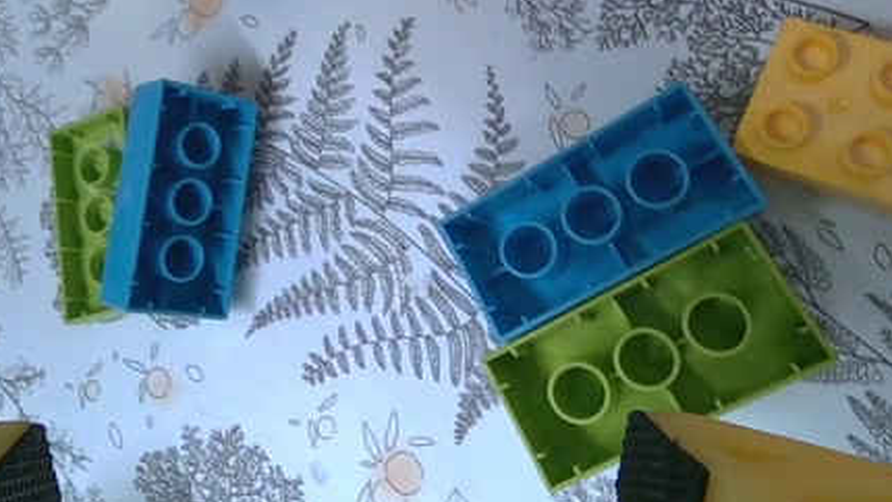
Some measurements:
In a mirror-image copy of this photo, is the blue brick located at x=600, y=210 to the right or left of the orange brick located at x=874, y=127? right
Which way, left or right, should a helper shove the blue brick located at x=600, y=210, as seen by the camera, so the gap between it and the gripper grows? right
